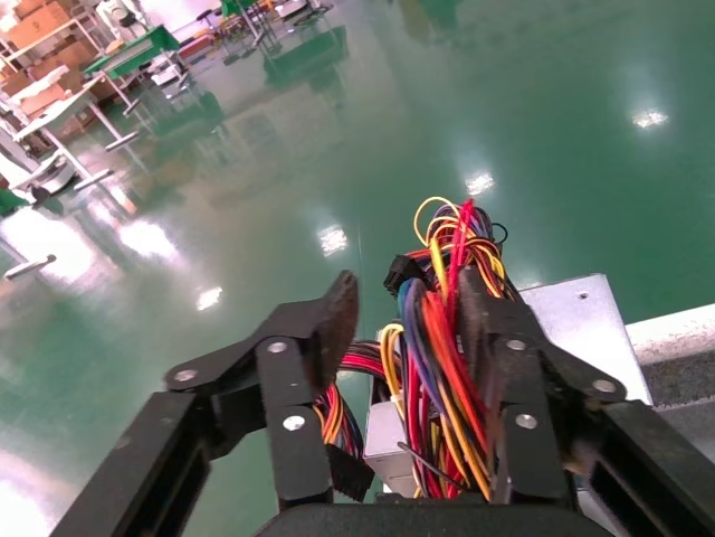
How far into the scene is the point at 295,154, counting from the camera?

Approximately 3.25 m.

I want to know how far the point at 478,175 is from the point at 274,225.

approx 1.13 m

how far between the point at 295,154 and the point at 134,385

The distance is about 1.77 m.

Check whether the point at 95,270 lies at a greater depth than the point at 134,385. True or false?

True

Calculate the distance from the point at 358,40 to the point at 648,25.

I get 2.78 m.

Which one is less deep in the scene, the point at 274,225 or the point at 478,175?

the point at 478,175

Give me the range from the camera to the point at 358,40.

About 4.61 m.

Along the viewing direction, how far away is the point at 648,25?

Depth: 2.44 m.

